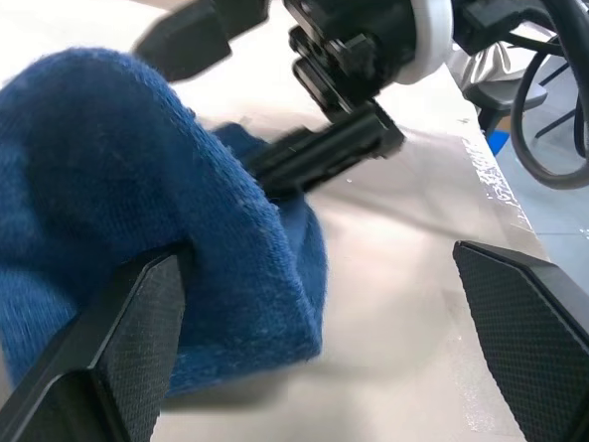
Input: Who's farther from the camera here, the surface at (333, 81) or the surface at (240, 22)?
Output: The surface at (240, 22).
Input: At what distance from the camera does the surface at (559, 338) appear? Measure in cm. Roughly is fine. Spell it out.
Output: Six centimetres.
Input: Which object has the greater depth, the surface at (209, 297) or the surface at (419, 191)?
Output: The surface at (419, 191).
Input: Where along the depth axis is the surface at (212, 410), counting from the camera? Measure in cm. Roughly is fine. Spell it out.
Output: Ten centimetres.
